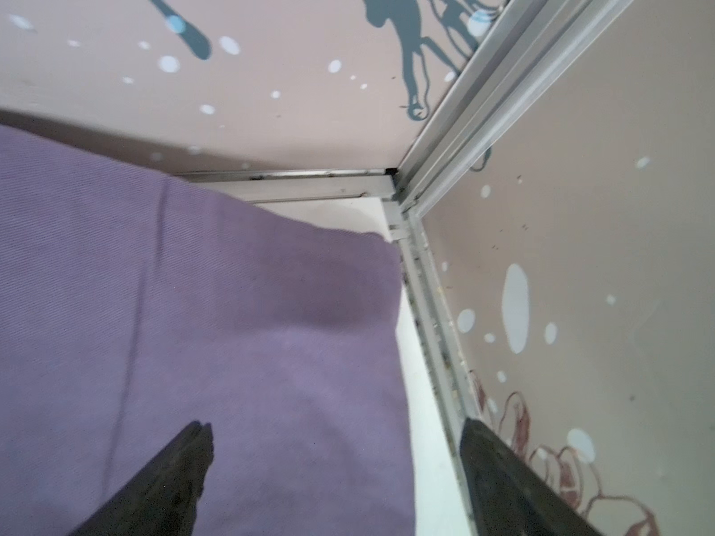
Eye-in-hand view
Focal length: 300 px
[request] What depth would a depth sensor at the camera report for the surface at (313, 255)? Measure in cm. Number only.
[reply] 20.5
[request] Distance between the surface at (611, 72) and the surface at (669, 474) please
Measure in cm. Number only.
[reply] 20.2
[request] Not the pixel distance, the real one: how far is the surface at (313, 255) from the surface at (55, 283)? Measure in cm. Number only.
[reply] 14.4
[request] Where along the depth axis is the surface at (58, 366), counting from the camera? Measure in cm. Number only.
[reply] 15.1
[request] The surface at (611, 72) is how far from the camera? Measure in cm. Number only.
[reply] 17.4
